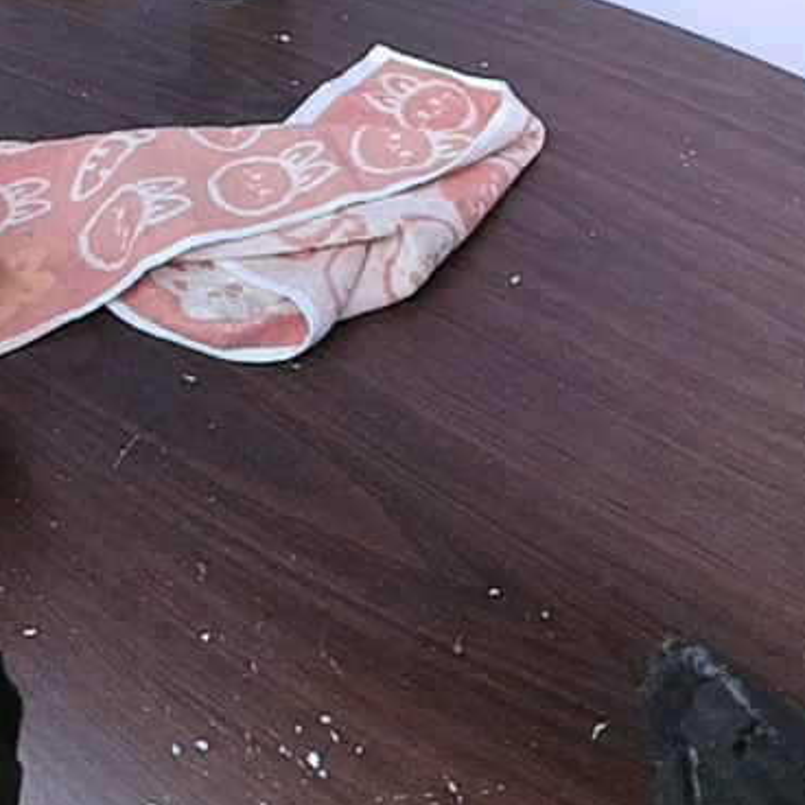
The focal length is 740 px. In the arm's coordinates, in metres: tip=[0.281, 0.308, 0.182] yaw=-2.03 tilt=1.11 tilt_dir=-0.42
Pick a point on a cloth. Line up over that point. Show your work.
Cloth: at (232, 241)
Spot straight below the gripper: (375, 770)
Error right in the picture ≈ -0.057 m
Error up in the picture ≈ 0.227 m
Picture right, in the arm's axes = (cos(yaw), sin(yaw)) = (cos(-2.03), sin(-2.03)) = (-0.443, -0.896)
Picture up, in the arm's axes = (-sin(yaw), cos(yaw)) = (0.896, -0.443)
Move = error right · picture right + error up · picture up = -0.057 · (-0.443, -0.896) + 0.227 · (0.896, -0.443) = (0.229, -0.049) m
Target = tip + move = (0.281, 0.308) + (0.229, -0.049) = (0.510, 0.259) m
Distance to move = √(0.229² + (-0.049)²) = 0.234 m
Lined up before the move (within 0.02 m)? 0.234 ≥ 0.02, so no
